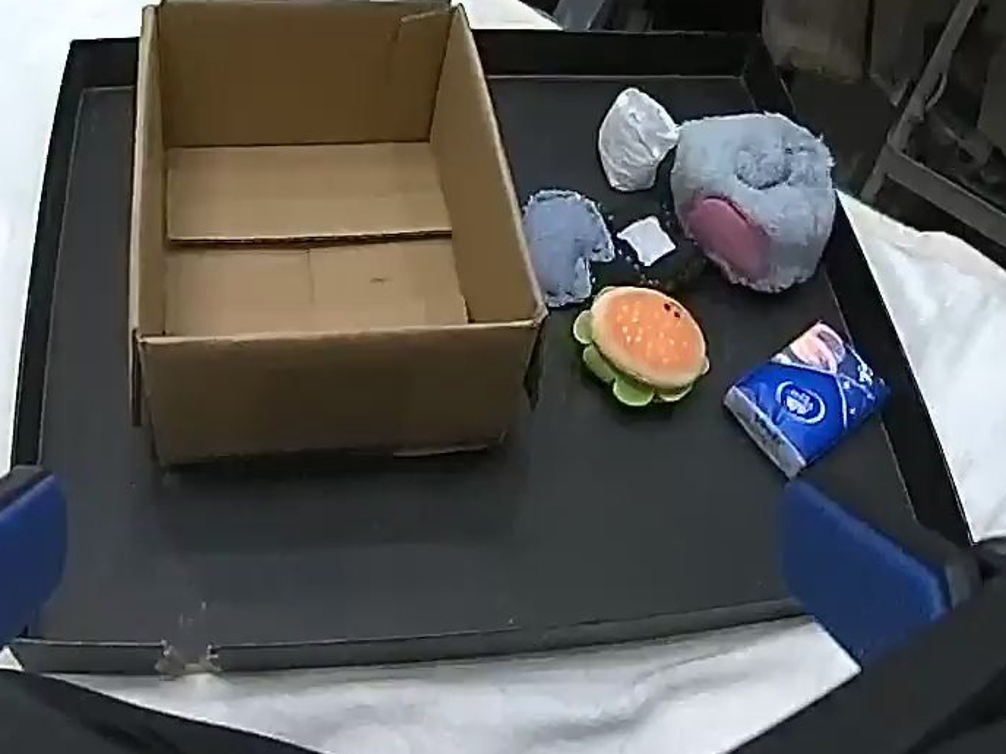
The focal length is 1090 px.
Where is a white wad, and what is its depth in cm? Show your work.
Location: (639, 139)
Opposite edges: (610, 183), (656, 101)
Apparent span = √((656 - 610)² + (183 - 101)²) = 94 px
Actual span ≈ 5.0 cm
Distance = focal length × actual span / apparent span = 1090 × 5.0 / 94 = 58.0 cm
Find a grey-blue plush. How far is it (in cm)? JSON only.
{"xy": [756, 195], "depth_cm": 50.2}
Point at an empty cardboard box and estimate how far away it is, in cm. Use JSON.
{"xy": [318, 238], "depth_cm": 51.7}
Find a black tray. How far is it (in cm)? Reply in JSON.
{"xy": [442, 560], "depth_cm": 42.2}
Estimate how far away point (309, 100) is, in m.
0.537
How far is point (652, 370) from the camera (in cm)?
46.6
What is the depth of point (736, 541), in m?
0.442
